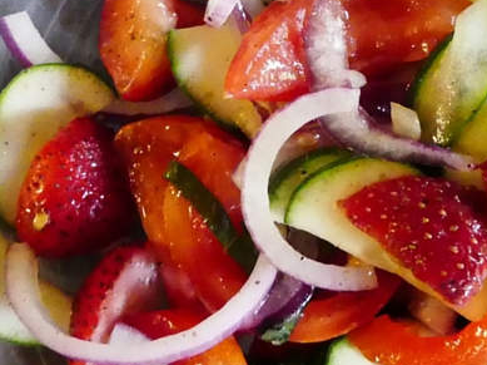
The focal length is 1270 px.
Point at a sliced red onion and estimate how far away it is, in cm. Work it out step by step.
Position in the image: (130, 350)
Opposite edges: (13, 307), (248, 320)
Apparent size = sqrt((248 - 13)^2 + (320 - 307)^2) = 235 px
Physical size ≈ 5.6 cm
Depth = focal length * physical size / apparent size = 1270 * 5.6 / 235 = 30.3 cm
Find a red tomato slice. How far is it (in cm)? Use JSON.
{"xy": [371, 31], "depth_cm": 31.0}
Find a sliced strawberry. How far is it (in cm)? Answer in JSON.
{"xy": [433, 231], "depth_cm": 27.7}
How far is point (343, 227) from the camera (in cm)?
29.4
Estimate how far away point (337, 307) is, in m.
0.303
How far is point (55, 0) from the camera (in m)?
0.342
